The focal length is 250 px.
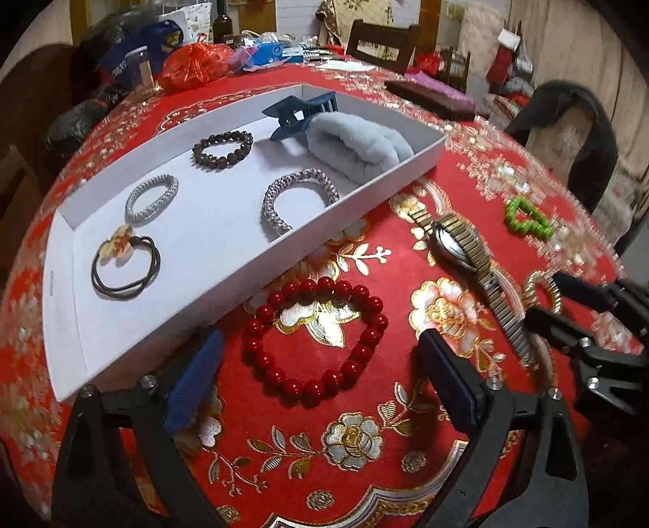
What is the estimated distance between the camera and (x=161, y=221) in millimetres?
162

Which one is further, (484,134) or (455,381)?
(484,134)

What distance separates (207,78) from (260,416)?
0.69m

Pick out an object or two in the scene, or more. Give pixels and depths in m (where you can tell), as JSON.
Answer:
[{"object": "white tray", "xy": [243, 280], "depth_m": 0.111}, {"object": "grey scrunchie", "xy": [357, 143], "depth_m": 0.161}, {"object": "red bead bracelet", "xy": [259, 315]}, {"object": "dark bead bracelet", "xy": [221, 148]}]

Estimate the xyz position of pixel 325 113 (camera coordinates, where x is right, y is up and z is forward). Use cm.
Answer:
(0.4, 12.0, 17.2)

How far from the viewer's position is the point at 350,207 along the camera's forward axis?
139 mm

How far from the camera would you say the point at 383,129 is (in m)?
0.17

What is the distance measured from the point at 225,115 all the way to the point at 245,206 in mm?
158

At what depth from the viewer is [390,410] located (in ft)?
0.32

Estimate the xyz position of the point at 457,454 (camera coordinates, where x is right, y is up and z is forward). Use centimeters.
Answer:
(6.6, -9.1, 8.1)

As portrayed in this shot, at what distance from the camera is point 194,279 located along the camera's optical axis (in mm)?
134

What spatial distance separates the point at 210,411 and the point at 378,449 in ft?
0.26

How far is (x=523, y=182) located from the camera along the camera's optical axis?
8.55 inches

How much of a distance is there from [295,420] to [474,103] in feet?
8.40

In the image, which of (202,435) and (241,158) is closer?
(202,435)

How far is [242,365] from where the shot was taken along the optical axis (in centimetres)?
11.0

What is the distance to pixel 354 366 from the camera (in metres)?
0.10

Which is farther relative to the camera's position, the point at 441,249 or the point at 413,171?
the point at 413,171
